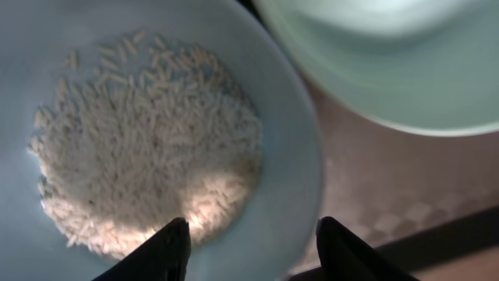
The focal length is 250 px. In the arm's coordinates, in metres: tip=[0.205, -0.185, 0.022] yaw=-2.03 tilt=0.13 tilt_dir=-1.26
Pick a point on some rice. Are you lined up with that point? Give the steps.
Rice: at (148, 152)
Going straight down, the gripper lands at: (244, 196)
Offset right in the picture ~ -0.042 m
Offset up in the picture ~ 0.022 m
Picture right, in the arm's axes = (cos(yaw), sin(yaw)) = (cos(-2.03), sin(-2.03)) = (-0.443, -0.896)
Picture up, in the arm's axes = (-sin(yaw), cos(yaw)) = (0.896, -0.443)
Move = offset right * picture right + offset up * picture up = -0.042 * (-0.443, -0.896) + 0.022 * (0.896, -0.443) = (0.038, 0.028) m
Target = tip + move = (0.205, -0.185) + (0.038, 0.028) = (0.243, -0.157) m
Length of the move = sqrt(0.038**2 + 0.028**2) = 0.047 m
Lined up (within 0.02 m)? 0.047 >= 0.02, so no
